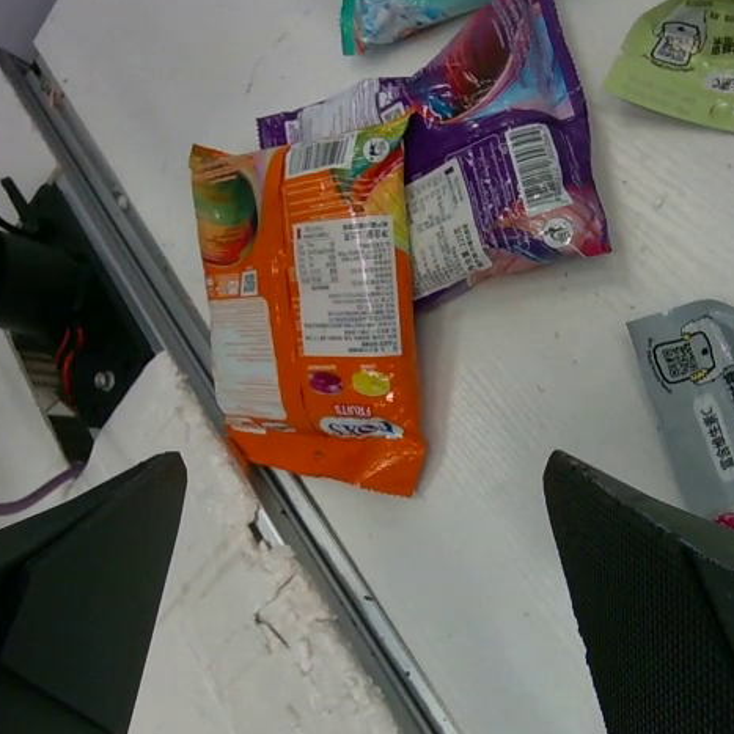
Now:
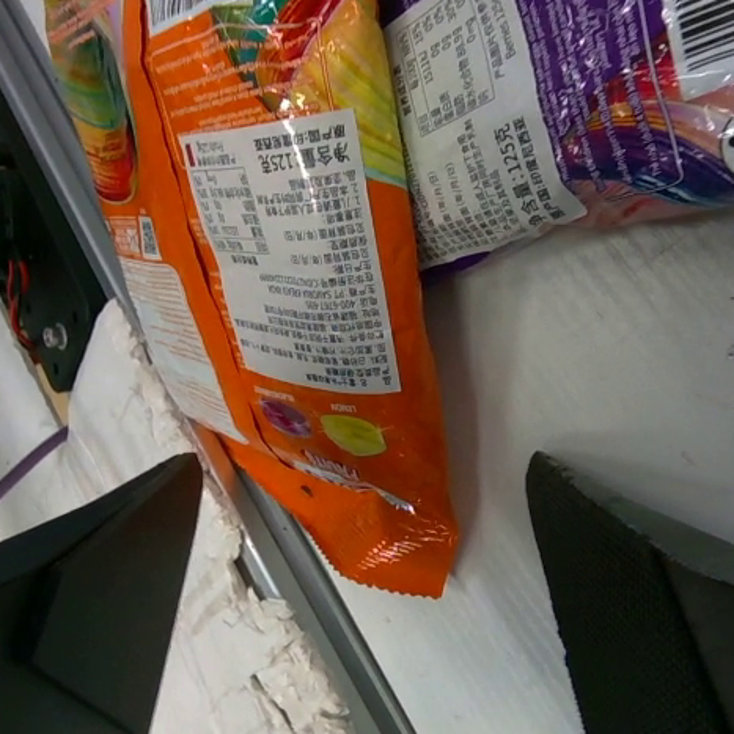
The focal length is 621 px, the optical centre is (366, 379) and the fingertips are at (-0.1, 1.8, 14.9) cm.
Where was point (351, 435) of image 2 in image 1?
[370, 383]
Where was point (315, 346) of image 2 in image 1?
[357, 330]
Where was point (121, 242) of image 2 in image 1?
[221, 290]
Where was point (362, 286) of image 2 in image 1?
[387, 297]
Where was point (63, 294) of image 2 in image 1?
[117, 349]
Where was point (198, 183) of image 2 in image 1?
[300, 247]
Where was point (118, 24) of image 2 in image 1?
[263, 172]
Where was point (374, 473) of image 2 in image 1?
[381, 408]
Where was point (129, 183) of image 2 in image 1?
[240, 253]
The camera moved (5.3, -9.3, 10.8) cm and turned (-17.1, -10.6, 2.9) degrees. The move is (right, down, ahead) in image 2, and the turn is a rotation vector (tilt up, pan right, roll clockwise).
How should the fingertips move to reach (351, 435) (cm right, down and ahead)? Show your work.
In image 1: (370, 383)
Lens distortion: small
Corrected for the turn = (370, 383) rotated by (17.1, 10.6, -2.9) degrees = (485, 187)
Disparity in y = 187 − 435 = -248 px
Pixels from centre = 187 − 379 = -192 px
Depth = (focal length × move down − pixels from centre × move ahead) / disparity = (621 × (-9.3) − (-192) × 10.8) / (-248) = (-5775.3 − (-2073.6)) / (-248) = -3701.7 / (-248) = 14.9 cm
Right of the camera = (x − centre x) × depth / focal length = (351 − 366) × 14.9 / 621 = -0.4 cm
Down from the camera = (y − centre y) × depth / focal length = (435 − 379) × 14.9 / 621 = 1.3 cm
Offset = (right, down, depth) − fingertips = (-0.4, 1.3, 14.9) − (-0.1, 1.8, 14.9) = (-0.3, -0.5, 0.0) cm
Would the fingertips close on that exact spot? yes
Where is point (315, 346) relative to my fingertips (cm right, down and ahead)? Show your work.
In image 1: (357, 330)
Lens distortion: small
Corrected for the turn = (357, 330) rotated by (17.1, 10.6, -2.9) degrees = (470, 128)
Disparity in y = 128 − 346 = -218 px
Pixels from centre = 128 − 379 = -251 px
Depth = (focal length × move down − pixels from centre × move ahead) / disparity = (621 × (-9.3) − (-251) × 10.8) / (-218) = (-5775.3 − (-2710.8)) / (-218) = -3064.5 / (-218) = 14.1 cm
Right of the camera = (x − centre x) × depth / focal length = (315 − 366) × 14.1 / 621 = -1.2 cm
Down from the camera = (y − centre y) × depth / focal length = (346 − 379) × 14.1 / 621 = -0.7 cm
Offset = (right, down, depth) − fingertips = (-1.2, -0.7, 14.1) − (-0.1, 1.8, 14.9) = (-1.1, -2.5, -0.8) cm
Would the fingertips close on that exact spot? no
